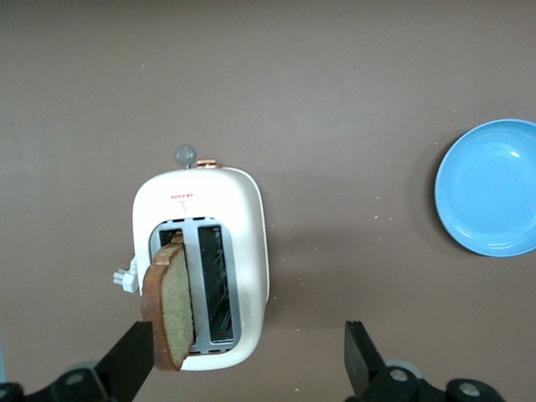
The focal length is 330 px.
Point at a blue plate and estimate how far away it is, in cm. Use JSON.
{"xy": [490, 186], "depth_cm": 48.0}
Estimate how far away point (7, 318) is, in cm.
52.8
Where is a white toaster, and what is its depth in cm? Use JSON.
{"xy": [244, 250], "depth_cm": 34.6}
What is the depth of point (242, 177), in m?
0.426
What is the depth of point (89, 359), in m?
0.529
